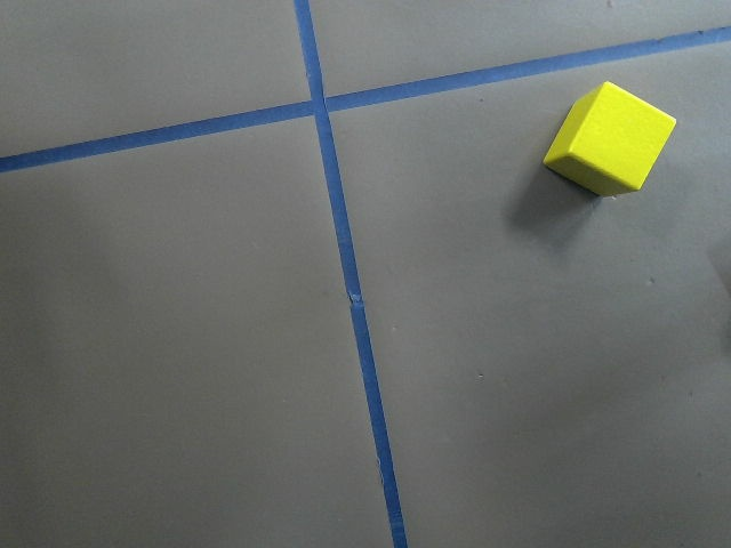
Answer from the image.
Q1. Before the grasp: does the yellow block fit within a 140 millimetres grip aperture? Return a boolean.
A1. true

